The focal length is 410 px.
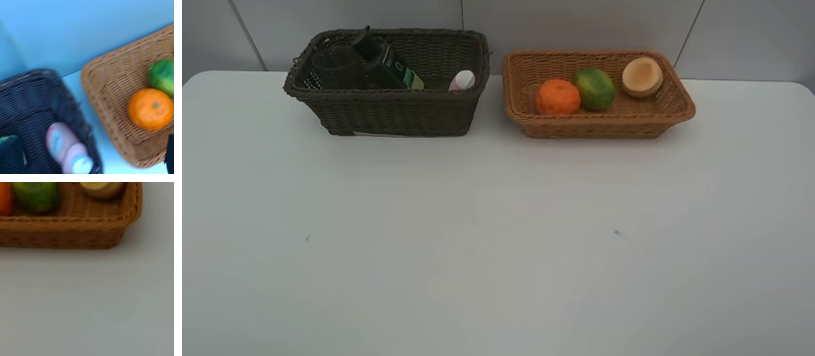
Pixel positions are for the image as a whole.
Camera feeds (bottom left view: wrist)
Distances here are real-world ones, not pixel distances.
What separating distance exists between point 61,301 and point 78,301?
20 mm

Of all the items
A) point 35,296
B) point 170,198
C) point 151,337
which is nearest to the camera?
point 151,337

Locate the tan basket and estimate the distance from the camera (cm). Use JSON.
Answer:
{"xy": [34, 230], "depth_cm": 48.7}

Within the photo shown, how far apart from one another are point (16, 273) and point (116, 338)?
0.516 ft

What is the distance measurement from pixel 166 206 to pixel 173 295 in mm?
172

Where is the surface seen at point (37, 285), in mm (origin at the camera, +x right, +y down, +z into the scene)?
(-58, 20, 503)

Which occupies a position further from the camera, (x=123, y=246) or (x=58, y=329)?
(x=123, y=246)

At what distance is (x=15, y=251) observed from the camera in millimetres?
547

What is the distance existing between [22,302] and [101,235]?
4.79 inches

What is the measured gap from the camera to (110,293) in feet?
1.59

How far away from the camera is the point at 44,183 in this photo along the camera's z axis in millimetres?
560

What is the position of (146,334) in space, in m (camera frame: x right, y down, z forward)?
(0.064, 0.071, 0.439)

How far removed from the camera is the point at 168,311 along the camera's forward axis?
458 millimetres

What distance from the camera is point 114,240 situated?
514mm

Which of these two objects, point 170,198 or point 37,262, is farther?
point 170,198

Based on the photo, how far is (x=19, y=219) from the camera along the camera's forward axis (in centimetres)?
49.3

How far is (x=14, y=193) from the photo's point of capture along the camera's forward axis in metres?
0.58

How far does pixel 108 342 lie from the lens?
0.44 meters
